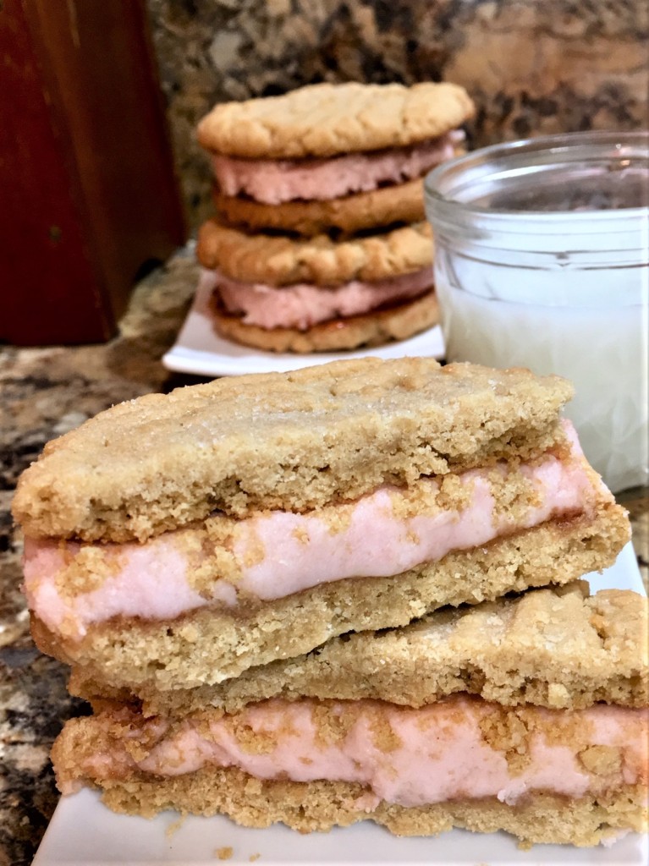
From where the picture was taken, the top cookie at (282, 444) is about 16.9 centimetres away.
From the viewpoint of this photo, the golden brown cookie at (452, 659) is 17.2 centimetres away.
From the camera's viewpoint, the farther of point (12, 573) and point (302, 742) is point (12, 573).
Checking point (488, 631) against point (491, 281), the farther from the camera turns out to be point (491, 281).
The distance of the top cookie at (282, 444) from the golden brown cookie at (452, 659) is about 4.0 centimetres.
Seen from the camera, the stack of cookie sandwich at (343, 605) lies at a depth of 17.6 centimetres.
